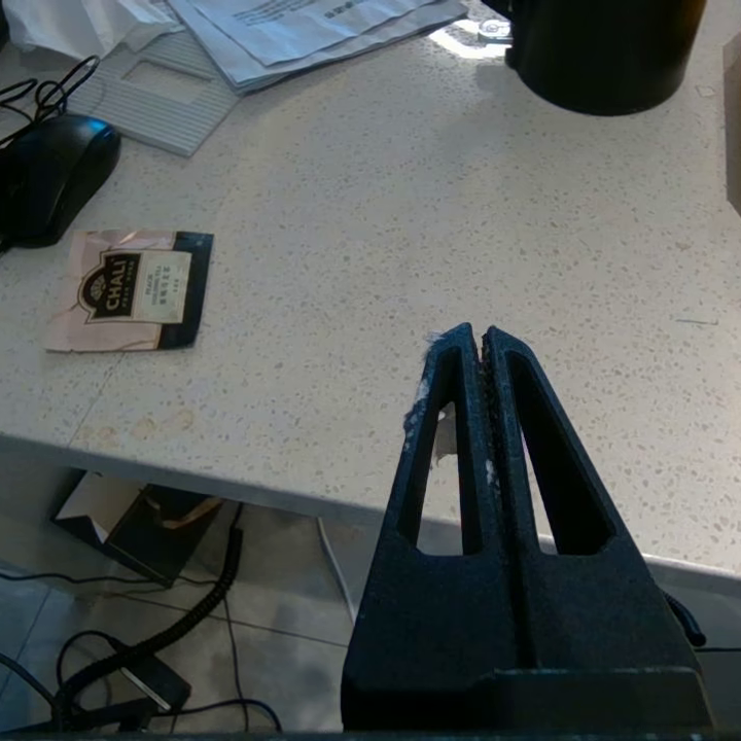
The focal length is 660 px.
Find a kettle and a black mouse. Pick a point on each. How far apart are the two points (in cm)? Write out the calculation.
Kettle: pixel (601, 49), depth ≈ 46.1 cm
Black mouse: pixel (51, 168), depth ≈ 45.0 cm
Offset in the image plane ≈ 38.8 cm
Depth offset = 46.1 − 45.0 = 1.1 cm
Distance = √(offset in the image plane² + depth offset²) = √(38.8² + 1.1²) = 38.8 cm
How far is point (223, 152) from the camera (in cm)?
49.0
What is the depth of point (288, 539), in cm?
128.1
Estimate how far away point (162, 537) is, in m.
1.121
